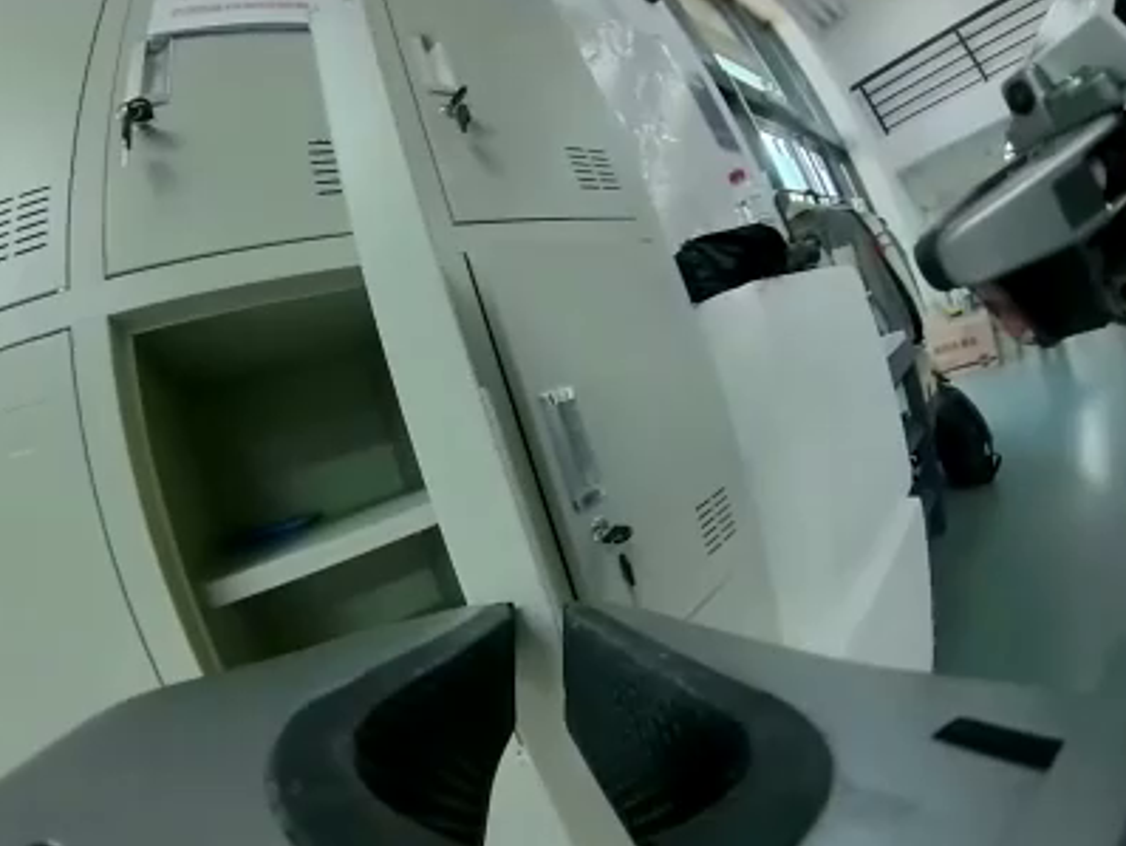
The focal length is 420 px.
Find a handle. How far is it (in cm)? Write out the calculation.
Position in the image: (570, 437)
Edges: (556, 390), (590, 506)
Apparent size = √((590 − 556)² + (506 − 390)²) = 121 px
Real size ≈ 11.9 cm
Depth = focal length × real size / apparent size = 420 × 11.9 / 121 = 41.3 cm
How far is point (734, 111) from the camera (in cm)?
254.5
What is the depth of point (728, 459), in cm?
51.9
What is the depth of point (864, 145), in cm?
380.1
